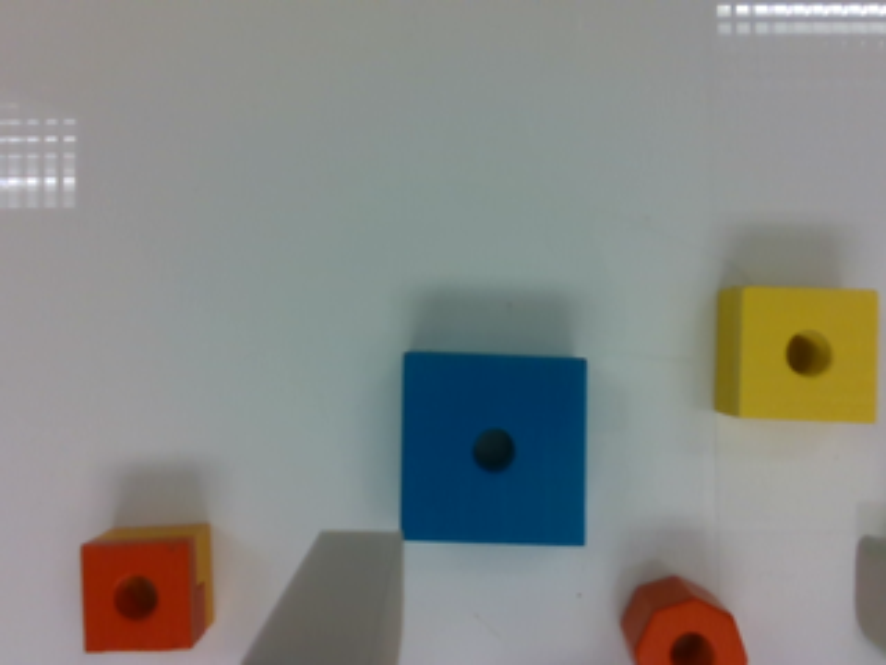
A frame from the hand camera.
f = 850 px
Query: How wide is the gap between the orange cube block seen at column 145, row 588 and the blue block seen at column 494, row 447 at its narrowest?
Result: 3.1 in
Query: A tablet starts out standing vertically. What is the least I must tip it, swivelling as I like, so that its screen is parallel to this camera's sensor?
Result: 90°
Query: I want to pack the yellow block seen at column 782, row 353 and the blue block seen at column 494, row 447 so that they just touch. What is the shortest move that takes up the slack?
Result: 2.1 in
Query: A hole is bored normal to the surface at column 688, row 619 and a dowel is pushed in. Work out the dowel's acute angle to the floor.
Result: 90°
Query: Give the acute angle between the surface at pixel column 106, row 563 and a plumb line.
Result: 89°
